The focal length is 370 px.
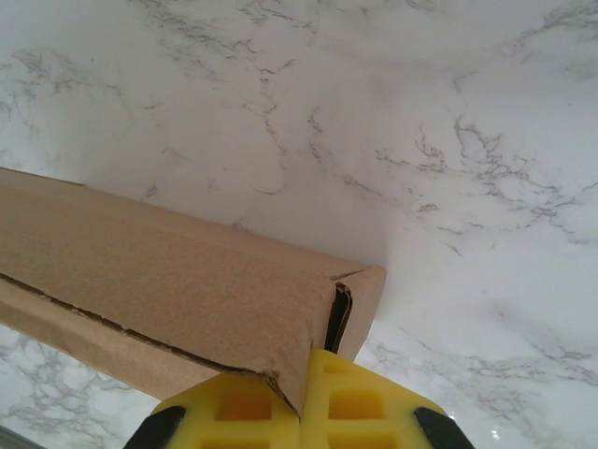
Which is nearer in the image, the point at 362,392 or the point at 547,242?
the point at 362,392

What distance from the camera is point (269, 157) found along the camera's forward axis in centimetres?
28.4

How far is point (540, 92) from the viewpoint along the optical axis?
0.23 m

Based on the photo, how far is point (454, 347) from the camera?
0.25 m

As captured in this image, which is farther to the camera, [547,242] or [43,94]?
[43,94]

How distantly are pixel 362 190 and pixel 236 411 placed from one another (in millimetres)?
212

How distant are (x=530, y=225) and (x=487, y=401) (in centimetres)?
12.2

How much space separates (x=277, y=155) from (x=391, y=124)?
8.6 cm

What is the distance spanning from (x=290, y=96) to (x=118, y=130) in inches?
6.26

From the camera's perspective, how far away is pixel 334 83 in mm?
268

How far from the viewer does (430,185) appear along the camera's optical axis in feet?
0.83

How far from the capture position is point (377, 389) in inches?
2.77

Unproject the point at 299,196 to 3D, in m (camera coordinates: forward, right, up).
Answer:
(0.279, 0.001, 0.023)

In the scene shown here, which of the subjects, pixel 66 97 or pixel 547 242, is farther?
pixel 66 97

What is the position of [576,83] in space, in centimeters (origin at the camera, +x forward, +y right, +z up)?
(22.6, 17.3, 8.9)

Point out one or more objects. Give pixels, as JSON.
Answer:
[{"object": "cardboard wall", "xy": [169, 271]}]

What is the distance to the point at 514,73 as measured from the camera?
9.27 inches

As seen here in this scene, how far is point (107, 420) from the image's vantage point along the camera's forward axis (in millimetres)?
337
